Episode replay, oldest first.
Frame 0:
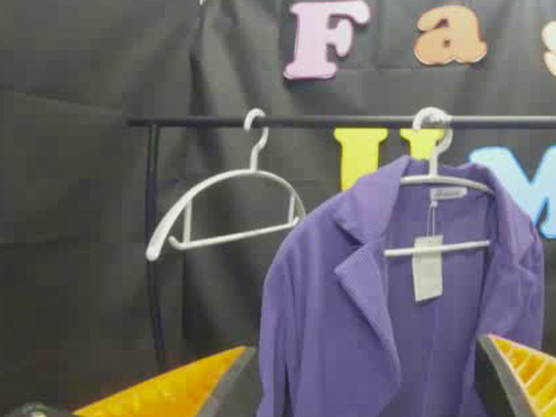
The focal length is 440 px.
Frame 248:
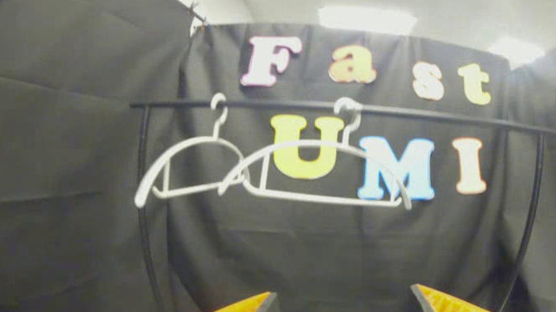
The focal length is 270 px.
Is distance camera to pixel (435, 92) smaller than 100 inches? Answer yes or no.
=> yes
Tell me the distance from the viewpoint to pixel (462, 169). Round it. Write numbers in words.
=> thirty-nine inches
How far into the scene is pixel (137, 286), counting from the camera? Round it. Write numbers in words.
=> thirty-eight inches
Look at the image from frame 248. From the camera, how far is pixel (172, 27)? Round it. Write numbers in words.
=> forty-eight inches
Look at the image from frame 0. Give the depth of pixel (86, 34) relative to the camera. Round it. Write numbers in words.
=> forty-two inches
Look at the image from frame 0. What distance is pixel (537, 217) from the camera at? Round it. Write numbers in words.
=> forty inches
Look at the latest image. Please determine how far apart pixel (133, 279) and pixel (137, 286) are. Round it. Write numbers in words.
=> two inches
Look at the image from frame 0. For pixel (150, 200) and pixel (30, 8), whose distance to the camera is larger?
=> pixel (30, 8)
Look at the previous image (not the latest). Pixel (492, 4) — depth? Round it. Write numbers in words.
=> forty-five inches
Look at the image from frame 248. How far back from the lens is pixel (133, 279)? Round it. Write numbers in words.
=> thirty-seven inches
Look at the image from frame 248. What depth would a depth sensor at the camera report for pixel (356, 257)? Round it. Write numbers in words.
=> forty inches
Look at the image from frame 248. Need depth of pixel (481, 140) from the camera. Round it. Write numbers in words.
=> thirty-eight inches
